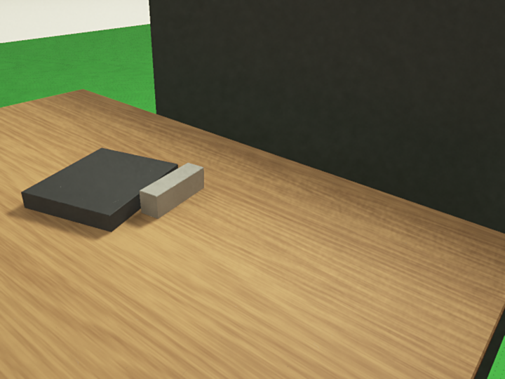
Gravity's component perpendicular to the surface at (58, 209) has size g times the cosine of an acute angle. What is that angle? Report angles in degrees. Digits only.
90

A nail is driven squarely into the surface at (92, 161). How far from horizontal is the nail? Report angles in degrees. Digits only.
90

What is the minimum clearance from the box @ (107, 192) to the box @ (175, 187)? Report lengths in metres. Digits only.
0.008

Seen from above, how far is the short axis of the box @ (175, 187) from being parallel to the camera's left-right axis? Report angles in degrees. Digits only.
29

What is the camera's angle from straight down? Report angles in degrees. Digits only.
62

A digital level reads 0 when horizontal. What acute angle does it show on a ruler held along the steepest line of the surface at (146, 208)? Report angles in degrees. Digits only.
90

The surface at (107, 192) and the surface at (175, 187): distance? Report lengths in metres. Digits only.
0.101

